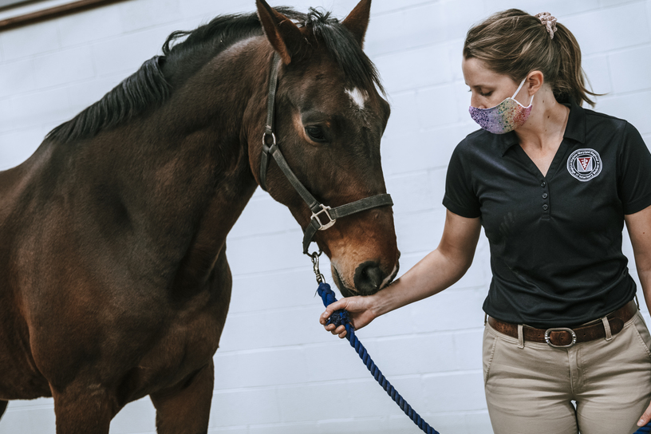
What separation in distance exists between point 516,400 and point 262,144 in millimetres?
821

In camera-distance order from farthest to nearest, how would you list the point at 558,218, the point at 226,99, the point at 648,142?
1. the point at 648,142
2. the point at 226,99
3. the point at 558,218

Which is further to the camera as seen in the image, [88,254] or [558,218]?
[88,254]

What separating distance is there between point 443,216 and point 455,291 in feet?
1.16

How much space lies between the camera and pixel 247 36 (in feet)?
4.57

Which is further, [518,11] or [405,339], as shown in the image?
[405,339]

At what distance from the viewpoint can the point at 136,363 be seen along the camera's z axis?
134 cm

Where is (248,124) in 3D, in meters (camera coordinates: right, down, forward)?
(-0.19, -0.23, 1.29)

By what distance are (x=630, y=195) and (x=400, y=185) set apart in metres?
1.42

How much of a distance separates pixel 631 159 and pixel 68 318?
4.48 feet

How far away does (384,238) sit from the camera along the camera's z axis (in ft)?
3.72

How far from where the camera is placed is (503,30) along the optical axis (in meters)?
1.12

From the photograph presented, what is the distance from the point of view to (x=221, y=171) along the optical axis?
52.9 inches

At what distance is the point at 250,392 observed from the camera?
2675 millimetres

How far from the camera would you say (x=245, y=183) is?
137cm

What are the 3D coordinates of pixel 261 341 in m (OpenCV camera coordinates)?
(-0.32, 0.62, 2.64)

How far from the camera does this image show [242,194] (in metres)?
1.38

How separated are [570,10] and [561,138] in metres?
1.44

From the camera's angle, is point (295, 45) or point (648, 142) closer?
point (295, 45)

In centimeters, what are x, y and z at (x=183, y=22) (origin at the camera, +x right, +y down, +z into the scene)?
(-74, -101, 266)

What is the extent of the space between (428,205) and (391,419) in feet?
3.42

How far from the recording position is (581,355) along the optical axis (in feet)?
3.57

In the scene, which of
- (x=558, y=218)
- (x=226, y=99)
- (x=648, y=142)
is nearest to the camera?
(x=558, y=218)
